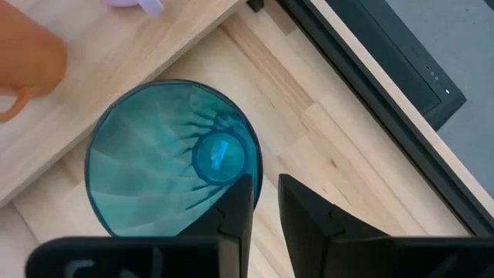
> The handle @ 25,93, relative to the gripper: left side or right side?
Left
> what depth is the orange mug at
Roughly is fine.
8 inches
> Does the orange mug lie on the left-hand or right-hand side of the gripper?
Left
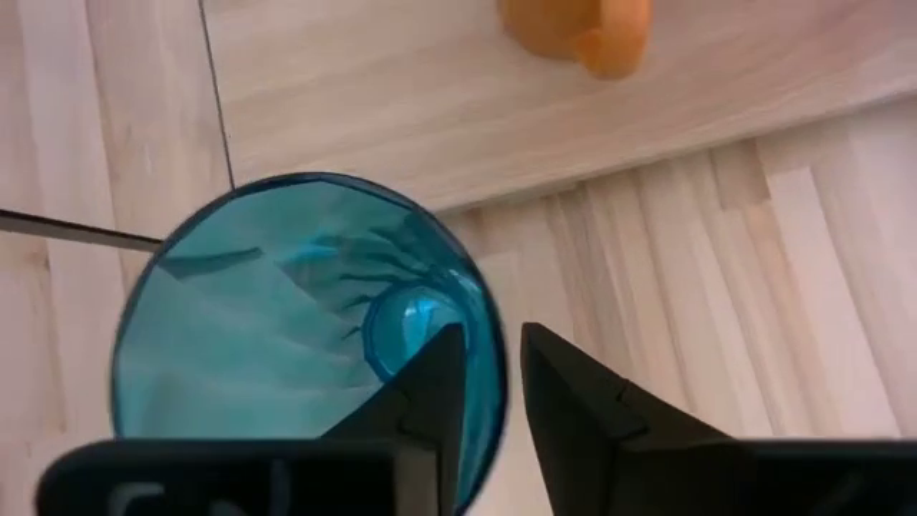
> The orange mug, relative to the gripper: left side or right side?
Right
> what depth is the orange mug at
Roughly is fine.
6 inches
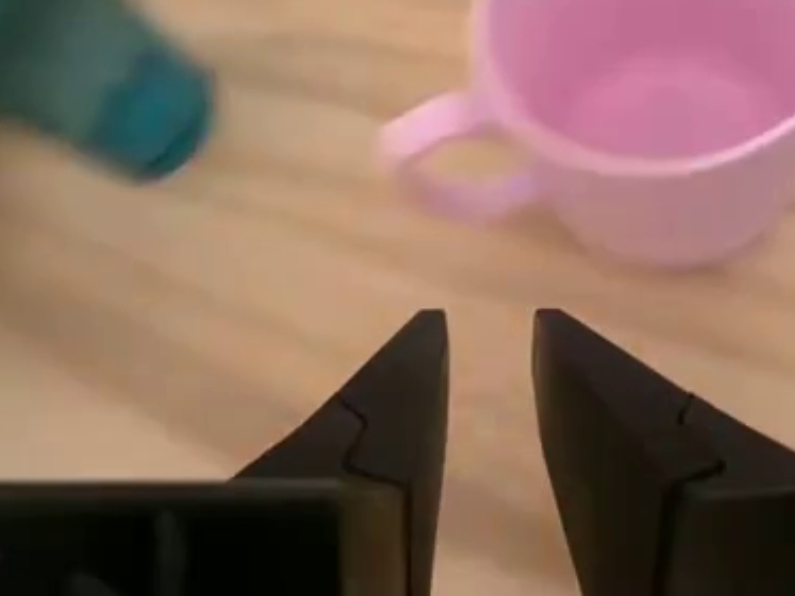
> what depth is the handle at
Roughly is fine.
7 inches
